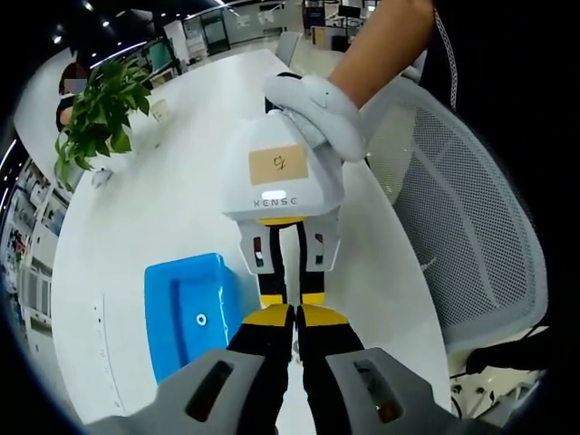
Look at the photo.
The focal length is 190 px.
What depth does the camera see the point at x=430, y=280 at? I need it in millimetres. 235
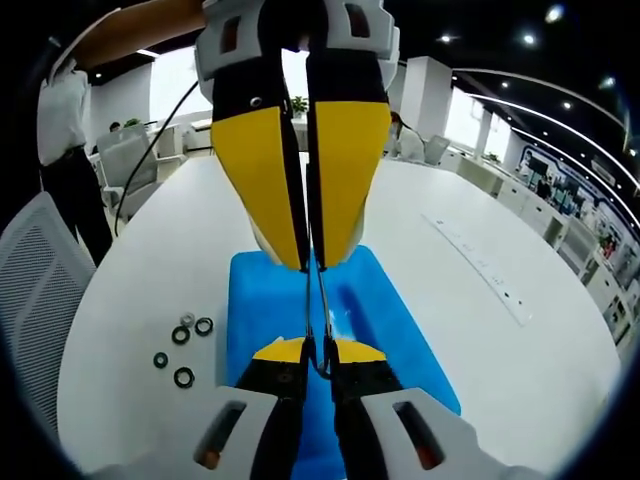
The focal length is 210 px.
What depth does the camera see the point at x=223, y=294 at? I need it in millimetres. 191
